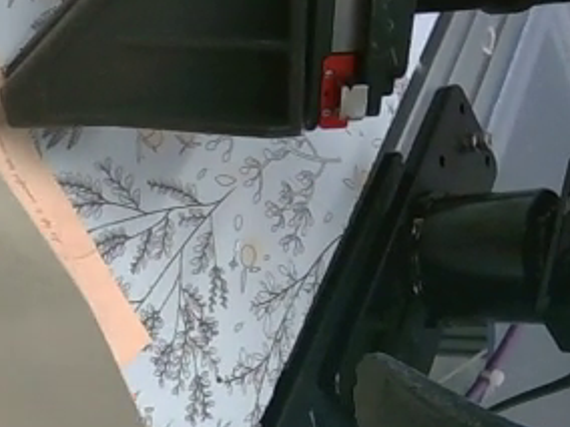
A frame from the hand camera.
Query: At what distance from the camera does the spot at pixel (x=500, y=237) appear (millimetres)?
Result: 367
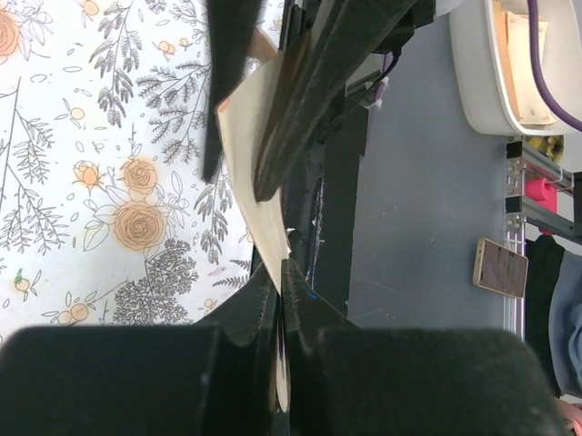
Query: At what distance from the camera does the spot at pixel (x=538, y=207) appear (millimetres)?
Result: 676
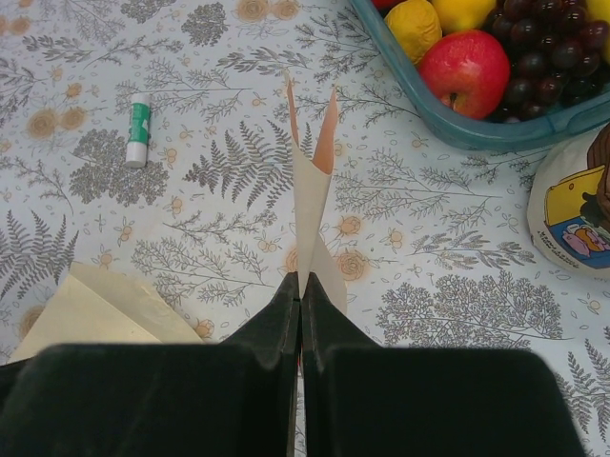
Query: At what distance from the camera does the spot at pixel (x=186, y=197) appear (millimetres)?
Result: 395
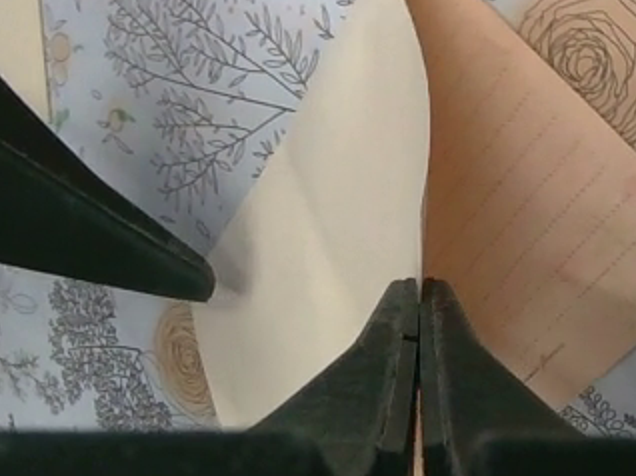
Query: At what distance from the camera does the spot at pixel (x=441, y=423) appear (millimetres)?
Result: 83
